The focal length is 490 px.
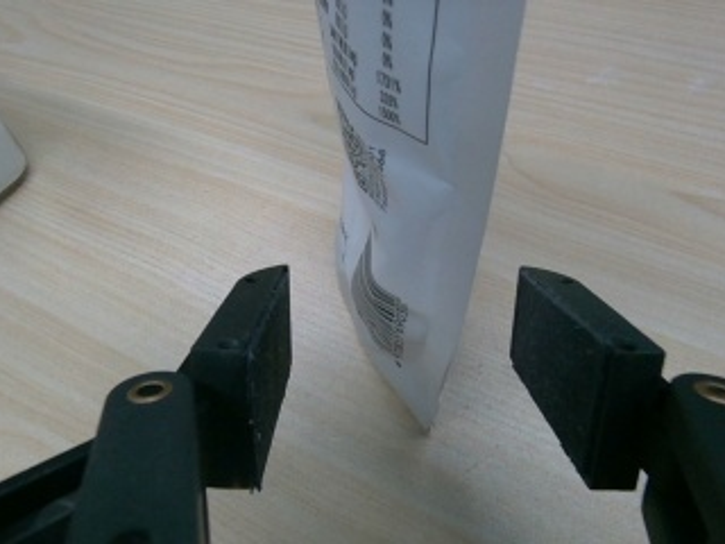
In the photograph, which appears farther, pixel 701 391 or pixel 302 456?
pixel 302 456

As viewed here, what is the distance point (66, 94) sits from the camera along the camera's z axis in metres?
0.251

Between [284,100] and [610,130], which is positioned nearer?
[610,130]

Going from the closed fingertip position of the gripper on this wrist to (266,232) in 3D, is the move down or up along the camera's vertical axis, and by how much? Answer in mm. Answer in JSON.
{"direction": "up", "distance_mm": 22}

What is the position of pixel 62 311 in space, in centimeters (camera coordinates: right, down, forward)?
(-10.3, 1.4, 16.8)

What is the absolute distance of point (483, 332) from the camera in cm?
15.7

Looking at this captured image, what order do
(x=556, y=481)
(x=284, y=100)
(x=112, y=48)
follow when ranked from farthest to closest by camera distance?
(x=112, y=48) → (x=284, y=100) → (x=556, y=481)

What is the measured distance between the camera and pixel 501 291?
16.7 centimetres

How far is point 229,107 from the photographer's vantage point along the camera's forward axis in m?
0.238

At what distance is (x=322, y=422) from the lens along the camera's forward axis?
0.141m

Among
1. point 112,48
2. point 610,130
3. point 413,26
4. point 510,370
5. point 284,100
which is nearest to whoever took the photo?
point 413,26

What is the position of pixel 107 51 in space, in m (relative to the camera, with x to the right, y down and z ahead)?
(-0.145, -0.126, 0.277)

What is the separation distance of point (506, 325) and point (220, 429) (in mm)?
109

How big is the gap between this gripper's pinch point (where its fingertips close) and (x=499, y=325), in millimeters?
59

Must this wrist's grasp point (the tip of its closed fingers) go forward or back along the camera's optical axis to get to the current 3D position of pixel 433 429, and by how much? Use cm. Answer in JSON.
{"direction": "forward", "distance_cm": 2.6}

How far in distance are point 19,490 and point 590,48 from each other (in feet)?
0.966

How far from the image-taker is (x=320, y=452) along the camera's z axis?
136 mm

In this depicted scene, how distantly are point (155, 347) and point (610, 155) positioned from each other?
0.192m

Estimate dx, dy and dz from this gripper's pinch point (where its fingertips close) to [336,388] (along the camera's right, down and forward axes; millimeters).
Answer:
(-16, 28, 35)

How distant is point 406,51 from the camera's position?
0.065 m

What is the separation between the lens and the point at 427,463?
0.434 ft

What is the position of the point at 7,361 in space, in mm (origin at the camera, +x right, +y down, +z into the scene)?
(-114, 29, 157)

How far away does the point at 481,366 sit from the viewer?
150mm

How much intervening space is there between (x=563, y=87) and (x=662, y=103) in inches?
1.76

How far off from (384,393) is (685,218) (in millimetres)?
133

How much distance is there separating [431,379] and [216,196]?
0.126 metres

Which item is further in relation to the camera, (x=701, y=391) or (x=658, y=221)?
(x=658, y=221)
